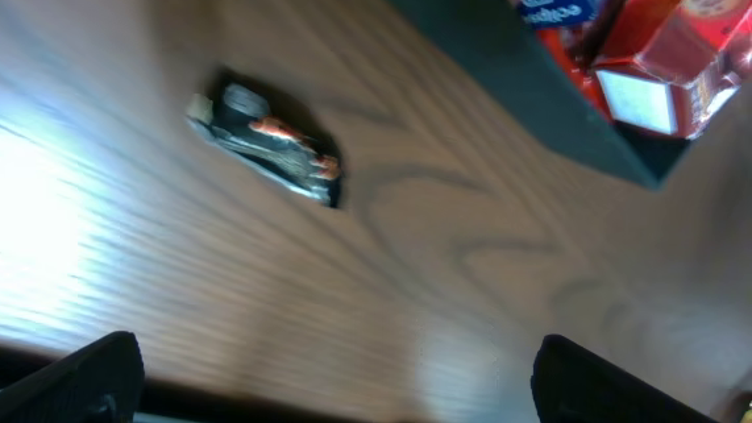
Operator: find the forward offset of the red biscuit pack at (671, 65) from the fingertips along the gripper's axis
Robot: 129 millimeters or so.
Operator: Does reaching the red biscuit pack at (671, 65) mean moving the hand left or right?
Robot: My answer: right.
